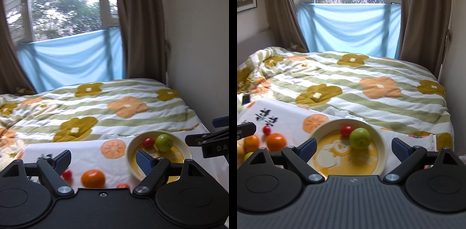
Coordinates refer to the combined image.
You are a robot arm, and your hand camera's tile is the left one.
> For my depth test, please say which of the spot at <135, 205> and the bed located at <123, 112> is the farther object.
The bed located at <123, 112>
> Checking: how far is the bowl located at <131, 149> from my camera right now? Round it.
Roughly 0.38 m
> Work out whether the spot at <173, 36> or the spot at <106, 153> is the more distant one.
The spot at <173, 36>
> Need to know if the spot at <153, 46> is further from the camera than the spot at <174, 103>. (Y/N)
Y
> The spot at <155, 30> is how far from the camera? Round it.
Roughly 1.19 m
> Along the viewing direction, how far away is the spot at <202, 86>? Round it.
Roughly 0.88 m
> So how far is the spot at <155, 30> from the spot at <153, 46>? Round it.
Roughly 0.19 m
